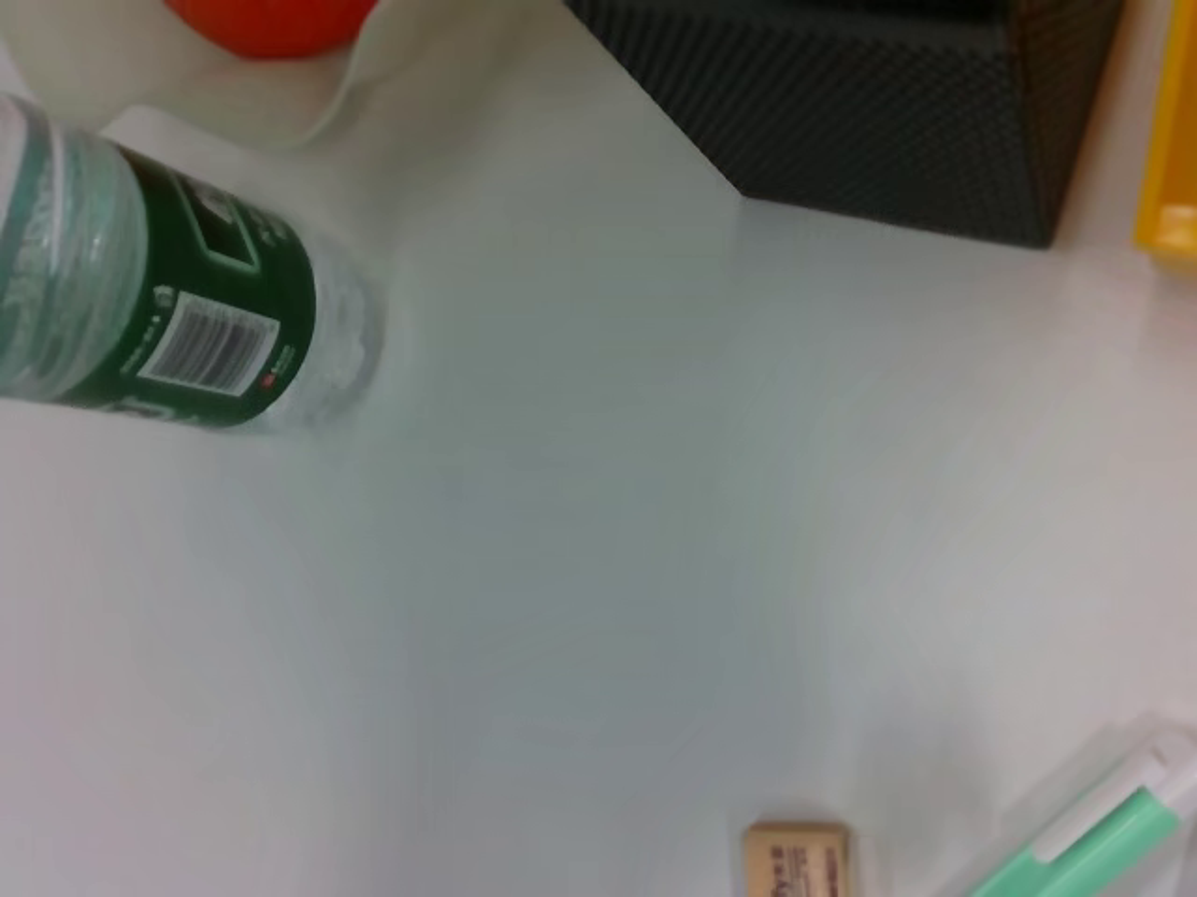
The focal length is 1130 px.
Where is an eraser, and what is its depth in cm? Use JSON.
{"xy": [799, 866], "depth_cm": 23.2}
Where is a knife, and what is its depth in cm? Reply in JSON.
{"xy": [1083, 847], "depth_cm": 21.1}
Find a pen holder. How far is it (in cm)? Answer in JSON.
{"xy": [861, 96], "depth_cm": 17.8}
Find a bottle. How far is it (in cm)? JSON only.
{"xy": [171, 301], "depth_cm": 23.9}
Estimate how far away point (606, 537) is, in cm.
27.0
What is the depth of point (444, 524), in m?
0.289
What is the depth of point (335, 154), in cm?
31.6
